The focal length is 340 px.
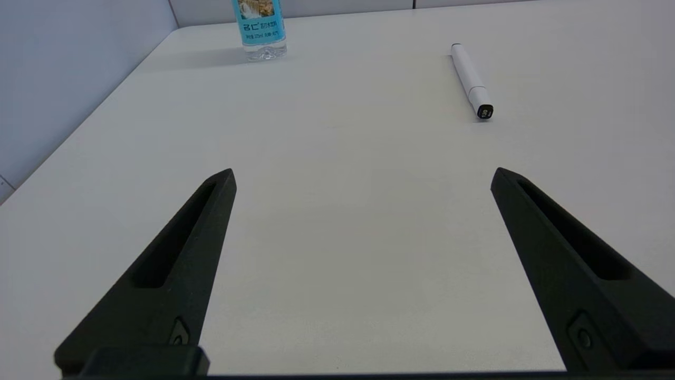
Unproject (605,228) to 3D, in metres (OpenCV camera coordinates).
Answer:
(0.166, 0.022, 0.213)

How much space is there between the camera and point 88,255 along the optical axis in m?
0.23

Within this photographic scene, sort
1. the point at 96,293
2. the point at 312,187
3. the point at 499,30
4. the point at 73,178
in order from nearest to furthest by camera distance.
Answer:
the point at 96,293, the point at 312,187, the point at 73,178, the point at 499,30

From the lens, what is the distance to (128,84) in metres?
0.43

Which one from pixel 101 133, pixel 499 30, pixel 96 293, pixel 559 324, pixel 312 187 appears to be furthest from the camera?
pixel 499 30

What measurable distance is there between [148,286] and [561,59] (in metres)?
0.47

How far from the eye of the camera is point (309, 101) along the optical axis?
36.1cm

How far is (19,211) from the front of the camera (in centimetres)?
26.5

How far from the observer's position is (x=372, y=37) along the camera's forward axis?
1.594ft

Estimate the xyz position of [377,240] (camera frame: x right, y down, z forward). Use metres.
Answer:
(0.022, 0.030, 0.219)

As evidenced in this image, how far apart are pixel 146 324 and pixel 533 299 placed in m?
0.19

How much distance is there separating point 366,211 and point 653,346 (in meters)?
0.18

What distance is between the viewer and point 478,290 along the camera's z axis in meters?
0.19

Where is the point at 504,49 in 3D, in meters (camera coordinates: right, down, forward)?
(0.204, -0.182, 0.424)

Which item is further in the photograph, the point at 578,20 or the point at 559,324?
the point at 578,20

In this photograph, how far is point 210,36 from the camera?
54.5cm

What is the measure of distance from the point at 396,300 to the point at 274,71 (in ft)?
1.11

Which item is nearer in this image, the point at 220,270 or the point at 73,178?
the point at 220,270

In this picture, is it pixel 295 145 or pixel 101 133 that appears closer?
pixel 295 145

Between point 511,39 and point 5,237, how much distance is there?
0.56 m

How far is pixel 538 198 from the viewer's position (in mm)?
101

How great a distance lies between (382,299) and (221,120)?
0.25 meters

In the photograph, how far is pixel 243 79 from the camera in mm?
414
